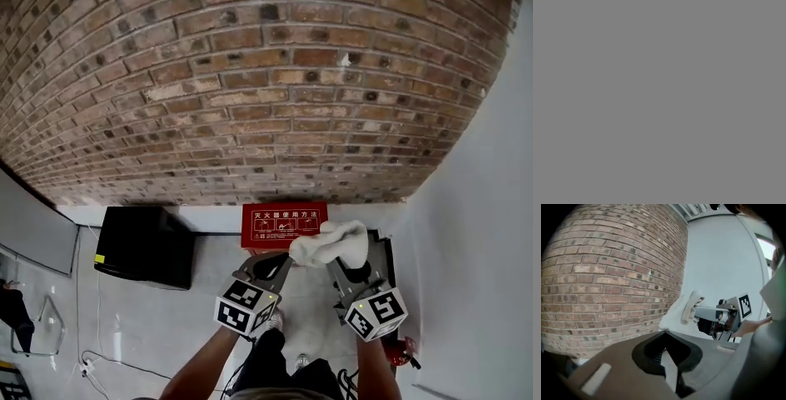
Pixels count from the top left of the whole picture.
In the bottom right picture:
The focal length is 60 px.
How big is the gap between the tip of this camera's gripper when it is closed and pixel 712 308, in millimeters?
113

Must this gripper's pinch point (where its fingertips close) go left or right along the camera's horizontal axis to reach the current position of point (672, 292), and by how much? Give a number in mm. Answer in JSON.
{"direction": "right", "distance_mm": 98}

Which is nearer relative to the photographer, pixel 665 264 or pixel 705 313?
pixel 705 313

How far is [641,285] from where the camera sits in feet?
1.396

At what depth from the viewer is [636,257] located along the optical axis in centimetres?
33.0

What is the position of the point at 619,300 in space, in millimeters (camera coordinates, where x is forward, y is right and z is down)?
(339, -306, -15)

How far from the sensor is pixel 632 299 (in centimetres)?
39.9

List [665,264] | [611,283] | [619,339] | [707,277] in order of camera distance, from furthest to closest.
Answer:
[707,277] → [665,264] → [619,339] → [611,283]

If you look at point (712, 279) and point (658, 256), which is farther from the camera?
point (712, 279)

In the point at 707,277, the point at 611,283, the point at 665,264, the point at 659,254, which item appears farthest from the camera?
the point at 707,277

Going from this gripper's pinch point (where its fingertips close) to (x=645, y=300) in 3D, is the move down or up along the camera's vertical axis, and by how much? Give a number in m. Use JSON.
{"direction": "up", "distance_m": 0.069}

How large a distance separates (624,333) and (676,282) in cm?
76.8

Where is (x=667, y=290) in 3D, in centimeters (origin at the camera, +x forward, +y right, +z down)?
(62.7, 3.0, -14.3)

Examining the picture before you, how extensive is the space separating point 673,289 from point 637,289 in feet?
1.402

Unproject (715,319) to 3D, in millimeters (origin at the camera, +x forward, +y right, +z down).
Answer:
(105, 119, 39)

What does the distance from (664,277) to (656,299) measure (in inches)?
9.28

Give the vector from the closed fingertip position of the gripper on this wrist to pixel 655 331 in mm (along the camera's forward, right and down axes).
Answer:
(559, -111, 292)

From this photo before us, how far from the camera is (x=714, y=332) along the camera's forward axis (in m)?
0.132

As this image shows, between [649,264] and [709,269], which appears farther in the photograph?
[709,269]

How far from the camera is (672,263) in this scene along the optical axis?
57.4 centimetres

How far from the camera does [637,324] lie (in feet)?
1.581

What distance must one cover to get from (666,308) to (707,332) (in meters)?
0.554

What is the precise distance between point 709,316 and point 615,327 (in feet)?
1.811

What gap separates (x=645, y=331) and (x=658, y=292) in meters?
0.427

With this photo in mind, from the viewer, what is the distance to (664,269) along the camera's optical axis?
0.528 meters

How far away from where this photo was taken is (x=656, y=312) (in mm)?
601

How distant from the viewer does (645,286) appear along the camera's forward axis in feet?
1.484
